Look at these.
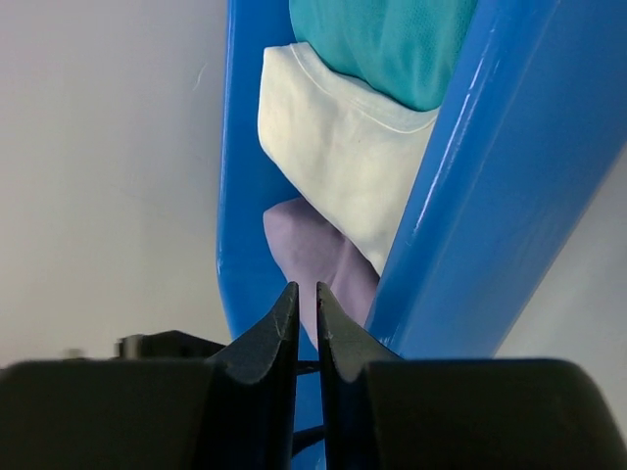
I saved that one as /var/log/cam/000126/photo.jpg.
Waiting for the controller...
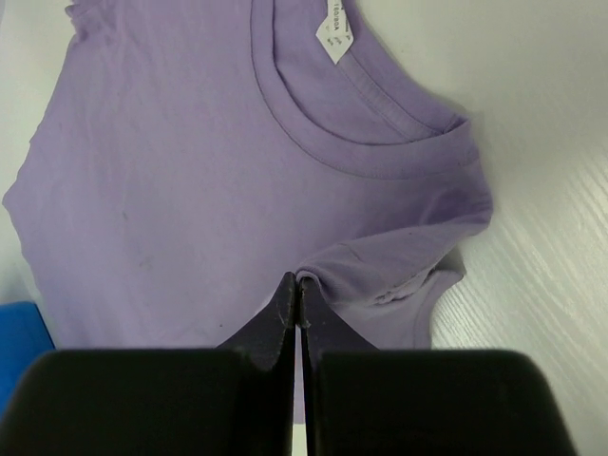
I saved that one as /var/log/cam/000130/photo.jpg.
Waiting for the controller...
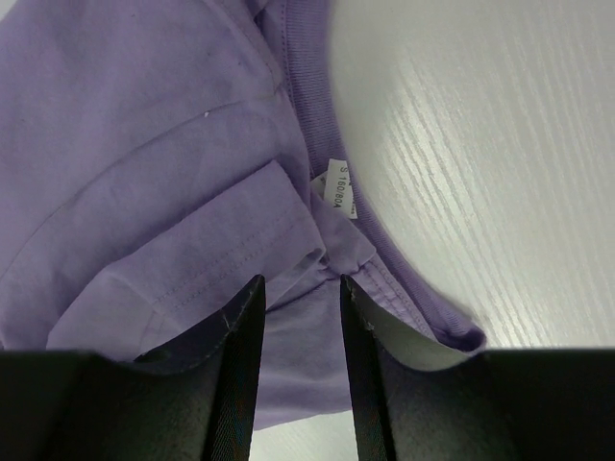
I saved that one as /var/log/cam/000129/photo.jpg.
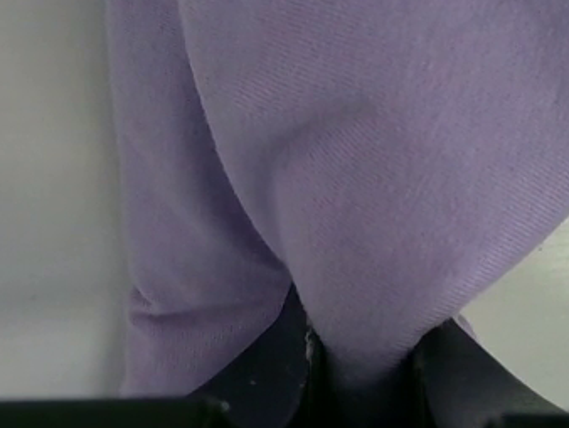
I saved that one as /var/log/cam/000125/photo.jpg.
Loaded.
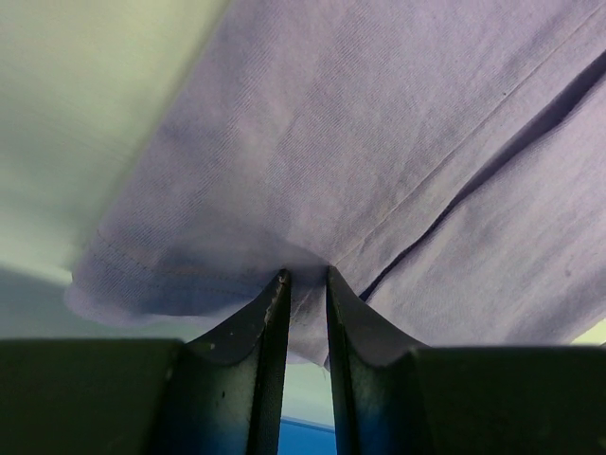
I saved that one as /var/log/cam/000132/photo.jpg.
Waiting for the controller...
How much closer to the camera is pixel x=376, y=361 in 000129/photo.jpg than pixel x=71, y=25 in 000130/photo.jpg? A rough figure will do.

14 in

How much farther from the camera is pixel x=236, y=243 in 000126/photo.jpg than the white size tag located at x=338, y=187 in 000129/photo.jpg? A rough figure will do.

10 in

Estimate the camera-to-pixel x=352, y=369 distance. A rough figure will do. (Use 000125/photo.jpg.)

4 in

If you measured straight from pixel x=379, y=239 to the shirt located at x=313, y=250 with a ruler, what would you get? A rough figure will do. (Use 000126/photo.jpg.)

5 in

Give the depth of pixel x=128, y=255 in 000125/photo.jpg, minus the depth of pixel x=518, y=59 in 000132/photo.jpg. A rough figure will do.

2 in

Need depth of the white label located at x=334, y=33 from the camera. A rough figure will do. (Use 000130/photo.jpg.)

9 in

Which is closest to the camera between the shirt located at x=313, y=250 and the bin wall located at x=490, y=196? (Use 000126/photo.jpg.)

the bin wall

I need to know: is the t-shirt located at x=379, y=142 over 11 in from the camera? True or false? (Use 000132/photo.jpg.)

false

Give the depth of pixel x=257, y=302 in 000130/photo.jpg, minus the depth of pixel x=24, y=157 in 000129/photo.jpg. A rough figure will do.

6 in

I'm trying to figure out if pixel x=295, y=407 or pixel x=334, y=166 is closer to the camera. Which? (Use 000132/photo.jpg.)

pixel x=334, y=166

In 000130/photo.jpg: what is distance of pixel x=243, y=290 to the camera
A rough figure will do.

13 in

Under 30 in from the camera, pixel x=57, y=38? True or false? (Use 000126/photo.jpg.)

true

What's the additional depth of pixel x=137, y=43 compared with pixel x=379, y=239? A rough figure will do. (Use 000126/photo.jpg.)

5 in

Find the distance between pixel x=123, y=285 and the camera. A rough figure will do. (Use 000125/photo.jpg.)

7 in

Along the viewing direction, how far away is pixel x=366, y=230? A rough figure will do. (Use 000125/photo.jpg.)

4 in

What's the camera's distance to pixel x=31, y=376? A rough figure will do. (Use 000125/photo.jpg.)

7 in

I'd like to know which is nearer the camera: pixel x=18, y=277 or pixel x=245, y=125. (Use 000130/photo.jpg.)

pixel x=245, y=125

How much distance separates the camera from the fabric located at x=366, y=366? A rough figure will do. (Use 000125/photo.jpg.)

4 in

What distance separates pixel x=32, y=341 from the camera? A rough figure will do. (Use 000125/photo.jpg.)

7 in

